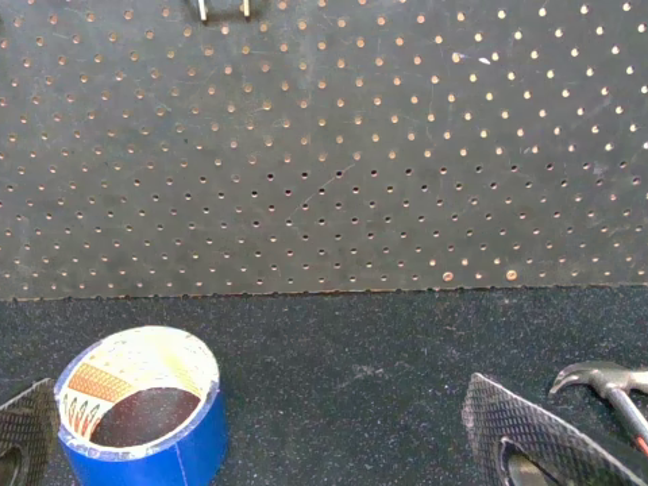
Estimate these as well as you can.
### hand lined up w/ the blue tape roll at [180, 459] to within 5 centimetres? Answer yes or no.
no

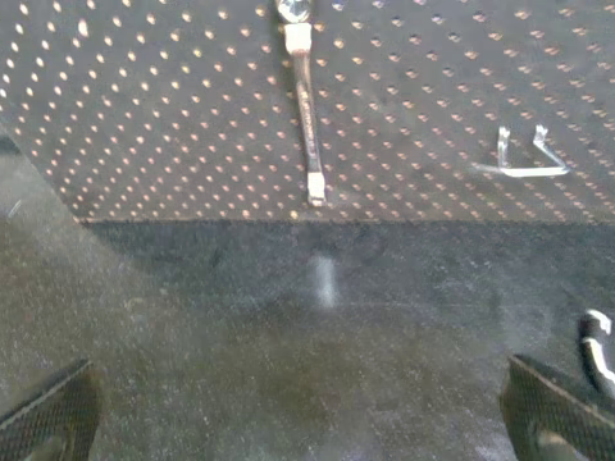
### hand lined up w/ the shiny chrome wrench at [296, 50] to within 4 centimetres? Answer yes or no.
no

